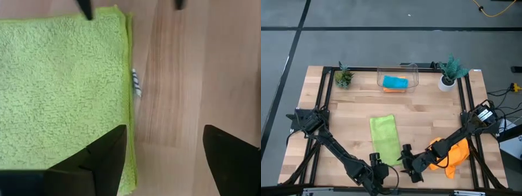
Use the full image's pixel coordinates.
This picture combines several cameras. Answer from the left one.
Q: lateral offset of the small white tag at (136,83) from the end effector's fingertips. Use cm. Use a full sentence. I need to move sideways to line up with the small white tag at (136,83), and the move is 1.9 cm left.
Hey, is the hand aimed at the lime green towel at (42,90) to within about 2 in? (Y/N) N
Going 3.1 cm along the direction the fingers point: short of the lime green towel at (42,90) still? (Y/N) Y
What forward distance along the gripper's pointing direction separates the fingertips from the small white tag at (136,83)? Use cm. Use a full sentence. The gripper's remaining advance to be level with the small white tag at (136,83) is 4.9 cm.
